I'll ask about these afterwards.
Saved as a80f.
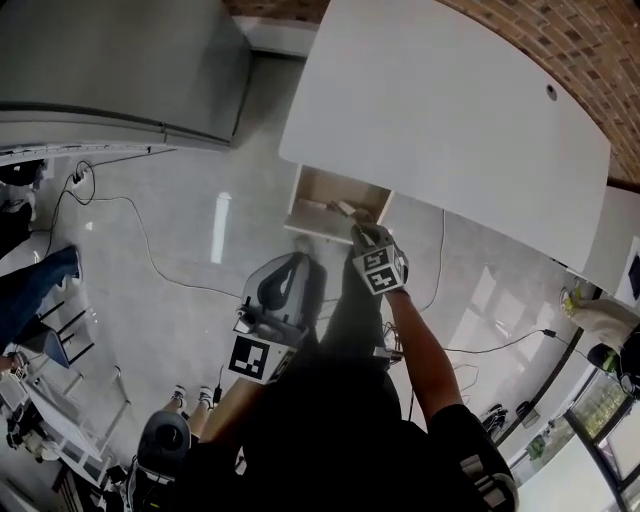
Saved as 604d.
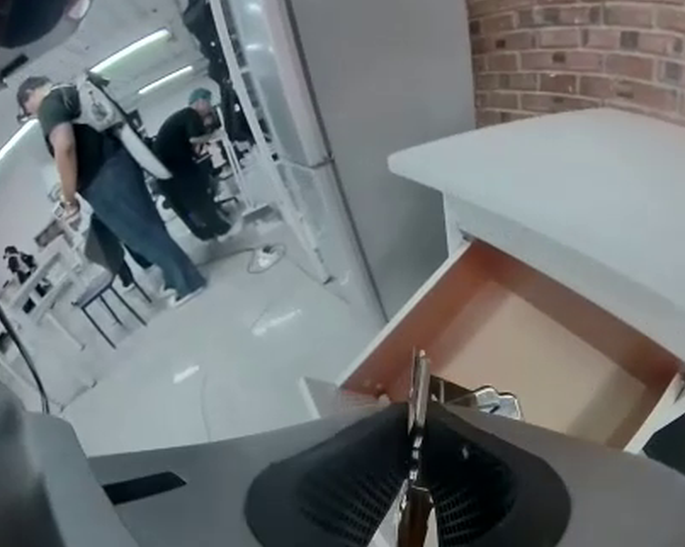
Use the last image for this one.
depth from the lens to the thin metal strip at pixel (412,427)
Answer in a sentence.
The z-distance from the camera to the thin metal strip at pixel (412,427) is 9.5 cm.
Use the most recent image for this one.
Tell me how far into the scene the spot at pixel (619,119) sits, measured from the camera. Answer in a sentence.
From the look of it, the spot at pixel (619,119) is 23.7 cm from the camera.
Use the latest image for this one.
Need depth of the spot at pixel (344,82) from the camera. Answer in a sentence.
The spot at pixel (344,82) lies at roughly 49.7 cm from the camera.
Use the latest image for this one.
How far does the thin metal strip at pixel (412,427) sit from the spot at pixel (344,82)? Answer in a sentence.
From the spot at pixel (344,82) to the thin metal strip at pixel (412,427) it is 62.7 cm.
